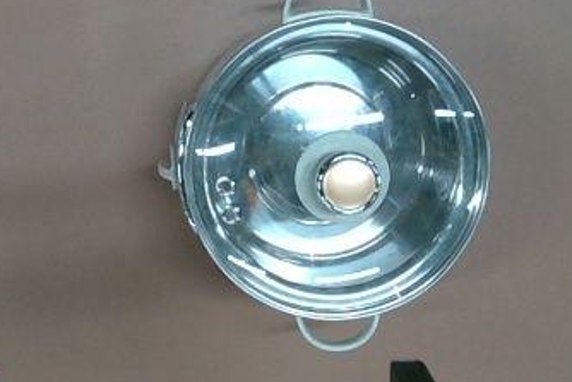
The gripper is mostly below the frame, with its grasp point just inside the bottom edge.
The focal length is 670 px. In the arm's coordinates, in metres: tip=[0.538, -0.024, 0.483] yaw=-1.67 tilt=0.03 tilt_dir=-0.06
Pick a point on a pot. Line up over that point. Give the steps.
Pot: pixel (327, 168)
Spot straight below the gripper: (222, 165)
Gap right in the picture ≈ 0.077 m
Gap up in the picture ≈ 0.008 m
Picture right, in the arm's axes = (cos(yaw), sin(yaw)) = (cos(-1.67), sin(-1.67)) = (-0.099, -0.995)
Picture up, in the arm's axes = (-sin(yaw), cos(yaw)) = (0.995, -0.099)
Move = gap right × picture right + gap up × picture up = 0.077 × (-0.099, -0.995) + 0.008 × (0.995, -0.099) = (0.000, -0.077) m
Goal = tip + move = (0.538, -0.024) + (0.000, -0.077) = (0.538, -0.101) m
Distance to move = √(0.000² + (-0.077)²) = 0.077 m
Lined up to begin with (within 0.02 m)? 0.077 ≥ 0.02, so no
